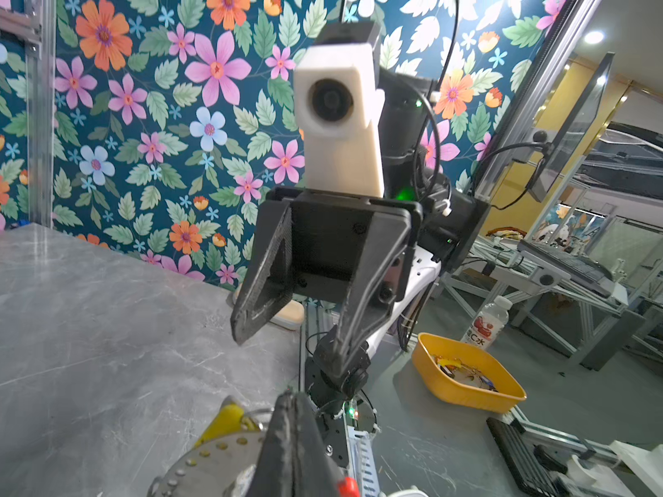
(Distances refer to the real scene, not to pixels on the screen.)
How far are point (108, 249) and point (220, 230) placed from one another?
0.903ft

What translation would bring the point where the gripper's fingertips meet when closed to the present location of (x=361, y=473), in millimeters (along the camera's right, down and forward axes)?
(56, 262, 329)

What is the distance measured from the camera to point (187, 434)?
0.365m

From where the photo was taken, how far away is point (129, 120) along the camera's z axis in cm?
59.3

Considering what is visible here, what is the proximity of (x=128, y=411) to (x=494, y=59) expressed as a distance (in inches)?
34.86

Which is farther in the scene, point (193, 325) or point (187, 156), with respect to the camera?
point (187, 156)

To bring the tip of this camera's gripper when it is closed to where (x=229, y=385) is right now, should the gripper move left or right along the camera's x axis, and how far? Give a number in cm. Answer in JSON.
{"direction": "left", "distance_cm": 16.4}

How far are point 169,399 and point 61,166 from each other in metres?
0.630

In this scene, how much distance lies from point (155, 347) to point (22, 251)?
376 millimetres

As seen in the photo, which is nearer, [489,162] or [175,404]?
[175,404]

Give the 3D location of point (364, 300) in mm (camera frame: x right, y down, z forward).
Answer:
(14, 23, 133)

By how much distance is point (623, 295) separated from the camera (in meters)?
0.554

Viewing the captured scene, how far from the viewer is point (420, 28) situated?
0.585m

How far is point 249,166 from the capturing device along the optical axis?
658mm

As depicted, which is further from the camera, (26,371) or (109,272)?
(109,272)

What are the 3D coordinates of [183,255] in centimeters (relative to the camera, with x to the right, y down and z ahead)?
(-41.0, 1.9, 71.9)

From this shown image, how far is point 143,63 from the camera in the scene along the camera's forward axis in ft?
1.830

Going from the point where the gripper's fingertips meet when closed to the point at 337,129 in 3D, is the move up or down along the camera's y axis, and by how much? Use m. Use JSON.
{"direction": "up", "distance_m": 0.108}

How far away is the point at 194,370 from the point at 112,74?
621 mm

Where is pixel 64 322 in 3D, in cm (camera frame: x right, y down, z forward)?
(-45.9, 11.8, 41.7)

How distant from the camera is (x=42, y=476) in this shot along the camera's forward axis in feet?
0.855

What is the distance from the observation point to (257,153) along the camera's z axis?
0.649 meters

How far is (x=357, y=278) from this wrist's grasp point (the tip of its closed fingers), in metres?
0.063

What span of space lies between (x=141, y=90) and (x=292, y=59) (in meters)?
0.345

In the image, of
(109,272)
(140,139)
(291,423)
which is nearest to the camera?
(291,423)

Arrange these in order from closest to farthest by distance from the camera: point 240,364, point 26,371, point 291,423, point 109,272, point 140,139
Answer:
1. point 291,423
2. point 26,371
3. point 240,364
4. point 109,272
5. point 140,139

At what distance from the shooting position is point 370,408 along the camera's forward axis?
536mm
